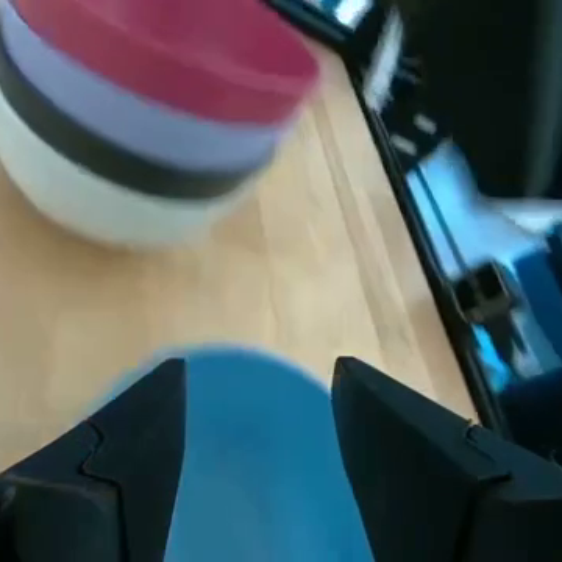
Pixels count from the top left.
hmm, the bowl @ column 208, row 63... left of my hand or right? Answer in a sentence. For alignment with the bowl @ column 208, row 63, the direction of travel is left.
How much up or down, in tool terms, separates the jaws' aim from the bowl @ column 208, row 63? Answer in a sentence. To bring the jaws onto the bowl @ column 208, row 63 vertically in the wrist view, the gripper should travel 69 mm up.
Along the direction of approach, how far does the bowl @ column 208, row 63 lie ahead of the tips? Answer in a sentence. The axial distance from the jaws to the bowl @ column 208, row 63 is 104 mm.
